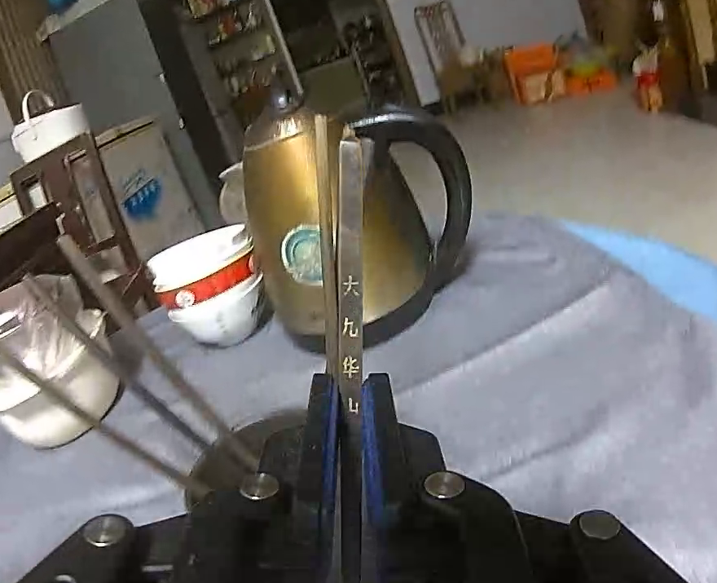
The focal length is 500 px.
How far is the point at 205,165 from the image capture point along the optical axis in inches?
112.04

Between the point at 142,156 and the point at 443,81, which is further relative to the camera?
the point at 443,81

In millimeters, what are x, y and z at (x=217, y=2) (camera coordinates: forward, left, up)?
(3951, 1294, 2649)

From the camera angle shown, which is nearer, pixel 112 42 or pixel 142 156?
pixel 142 156

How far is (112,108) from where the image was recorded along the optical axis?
98.97 inches

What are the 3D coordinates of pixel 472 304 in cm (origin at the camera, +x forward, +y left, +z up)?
(45.2, -10.5, -1.3)

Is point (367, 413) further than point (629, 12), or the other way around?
point (629, 12)

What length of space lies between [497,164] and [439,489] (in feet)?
9.09

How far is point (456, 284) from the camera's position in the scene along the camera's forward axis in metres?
0.49

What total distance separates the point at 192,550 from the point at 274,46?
478.0 centimetres

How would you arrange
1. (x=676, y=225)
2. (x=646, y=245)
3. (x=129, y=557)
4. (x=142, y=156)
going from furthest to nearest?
(x=142, y=156)
(x=676, y=225)
(x=646, y=245)
(x=129, y=557)

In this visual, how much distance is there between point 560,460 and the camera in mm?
271

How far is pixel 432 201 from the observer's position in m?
2.54

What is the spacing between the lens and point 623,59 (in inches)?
146.88

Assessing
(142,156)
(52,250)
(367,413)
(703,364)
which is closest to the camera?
(367,413)

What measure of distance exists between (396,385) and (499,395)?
3.34 inches

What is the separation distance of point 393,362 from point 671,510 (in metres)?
0.26

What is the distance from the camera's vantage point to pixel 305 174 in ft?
1.30

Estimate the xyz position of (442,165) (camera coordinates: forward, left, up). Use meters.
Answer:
(0.423, -0.073, 0.108)

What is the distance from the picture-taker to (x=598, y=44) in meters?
3.84

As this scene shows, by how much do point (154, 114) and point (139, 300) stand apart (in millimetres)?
1568

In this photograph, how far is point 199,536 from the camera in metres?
0.07

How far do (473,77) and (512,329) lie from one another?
13.647 feet
